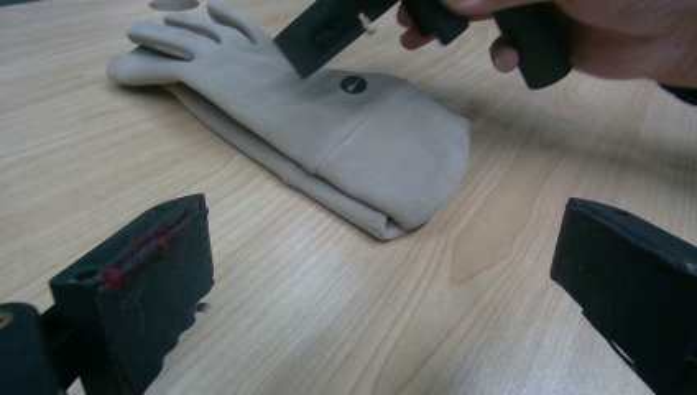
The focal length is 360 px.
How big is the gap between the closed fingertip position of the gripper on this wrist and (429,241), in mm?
58

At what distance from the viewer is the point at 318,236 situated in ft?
0.53

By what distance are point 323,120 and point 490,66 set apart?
206mm

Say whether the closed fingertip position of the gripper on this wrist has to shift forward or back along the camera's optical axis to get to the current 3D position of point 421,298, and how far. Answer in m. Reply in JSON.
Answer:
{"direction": "forward", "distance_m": 0.027}

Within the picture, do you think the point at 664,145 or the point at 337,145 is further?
the point at 664,145

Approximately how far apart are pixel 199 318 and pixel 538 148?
0.21 metres

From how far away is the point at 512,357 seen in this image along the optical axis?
125 mm

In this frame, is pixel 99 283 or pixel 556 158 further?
pixel 556 158

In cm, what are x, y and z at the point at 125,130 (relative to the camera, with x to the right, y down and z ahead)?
(-13.1, -3.9, 20.8)

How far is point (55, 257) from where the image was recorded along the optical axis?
0.14m

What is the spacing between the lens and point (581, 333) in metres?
0.13

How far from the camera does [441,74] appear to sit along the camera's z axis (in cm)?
29.5

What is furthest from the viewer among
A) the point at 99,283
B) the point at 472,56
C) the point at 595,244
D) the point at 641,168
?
the point at 472,56

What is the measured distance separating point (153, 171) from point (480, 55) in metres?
0.29

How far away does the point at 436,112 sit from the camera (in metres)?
0.20

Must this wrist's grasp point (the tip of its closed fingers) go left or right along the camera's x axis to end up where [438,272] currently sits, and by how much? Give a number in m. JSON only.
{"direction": "right", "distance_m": 0.028}

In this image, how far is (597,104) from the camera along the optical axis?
27.6 centimetres

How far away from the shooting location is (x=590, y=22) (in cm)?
16.2

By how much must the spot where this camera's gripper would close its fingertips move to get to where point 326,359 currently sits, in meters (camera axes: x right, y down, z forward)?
(-0.017, 0.047, 0.007)

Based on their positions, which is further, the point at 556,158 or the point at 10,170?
the point at 556,158

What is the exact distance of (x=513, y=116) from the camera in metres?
0.25

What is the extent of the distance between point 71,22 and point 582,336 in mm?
448

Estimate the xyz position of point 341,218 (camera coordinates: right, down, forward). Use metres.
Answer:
(-0.004, 0.010, 0.170)

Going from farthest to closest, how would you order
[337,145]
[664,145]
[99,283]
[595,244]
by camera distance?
[664,145]
[337,145]
[595,244]
[99,283]

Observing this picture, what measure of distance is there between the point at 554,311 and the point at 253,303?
117mm

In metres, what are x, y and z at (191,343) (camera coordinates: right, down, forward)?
(-0.054, 0.050, 0.122)

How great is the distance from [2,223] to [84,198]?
1.20 inches
